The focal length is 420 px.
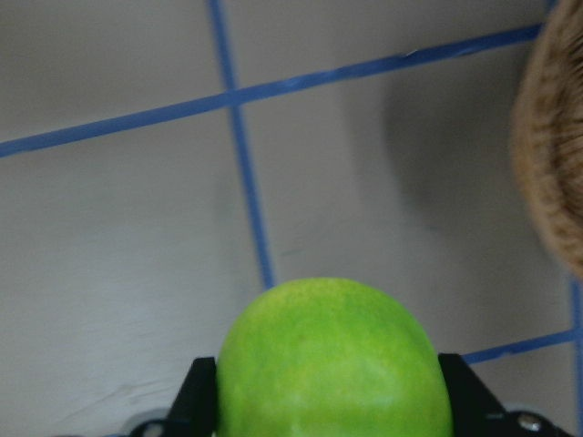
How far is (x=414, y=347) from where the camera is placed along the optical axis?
14.2 cm

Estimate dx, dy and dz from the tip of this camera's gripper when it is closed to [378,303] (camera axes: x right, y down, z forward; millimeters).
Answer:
(21, -25, 5)

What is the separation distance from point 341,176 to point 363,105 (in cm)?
5.2

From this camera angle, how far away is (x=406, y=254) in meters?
0.322

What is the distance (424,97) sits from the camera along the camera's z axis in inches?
11.85

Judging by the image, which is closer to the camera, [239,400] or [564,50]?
[239,400]

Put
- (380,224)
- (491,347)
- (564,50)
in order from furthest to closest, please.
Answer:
(491,347), (380,224), (564,50)

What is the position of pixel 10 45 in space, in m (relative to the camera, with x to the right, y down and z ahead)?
(-0.188, -0.117, 0.279)

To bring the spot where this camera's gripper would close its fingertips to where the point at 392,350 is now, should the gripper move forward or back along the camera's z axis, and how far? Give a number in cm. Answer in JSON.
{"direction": "back", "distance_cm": 2.5}

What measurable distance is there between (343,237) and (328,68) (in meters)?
0.121

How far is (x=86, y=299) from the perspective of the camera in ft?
1.032

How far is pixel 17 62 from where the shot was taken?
0.282 meters

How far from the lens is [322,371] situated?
0.436ft

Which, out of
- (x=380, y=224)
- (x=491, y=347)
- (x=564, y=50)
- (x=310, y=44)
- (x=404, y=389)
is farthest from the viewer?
(x=491, y=347)

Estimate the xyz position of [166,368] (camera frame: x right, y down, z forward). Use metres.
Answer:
(-0.098, 0.115, 0.328)

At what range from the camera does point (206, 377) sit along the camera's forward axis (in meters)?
0.136

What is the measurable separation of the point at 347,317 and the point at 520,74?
0.255 metres

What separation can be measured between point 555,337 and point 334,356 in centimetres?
29.3

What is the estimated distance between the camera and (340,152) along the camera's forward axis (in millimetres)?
305

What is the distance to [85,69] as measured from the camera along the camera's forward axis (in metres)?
0.285

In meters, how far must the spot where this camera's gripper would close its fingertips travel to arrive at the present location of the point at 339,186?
0.172

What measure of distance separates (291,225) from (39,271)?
0.614 feet

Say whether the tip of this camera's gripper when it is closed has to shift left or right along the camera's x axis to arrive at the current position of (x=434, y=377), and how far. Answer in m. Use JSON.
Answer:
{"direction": "right", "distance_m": 0.033}

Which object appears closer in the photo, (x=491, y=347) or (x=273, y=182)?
(x=273, y=182)

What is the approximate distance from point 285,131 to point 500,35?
0.165 metres

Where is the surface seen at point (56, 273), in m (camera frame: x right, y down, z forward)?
(-0.173, 0.039, 0.310)

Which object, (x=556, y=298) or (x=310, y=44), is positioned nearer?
(x=310, y=44)
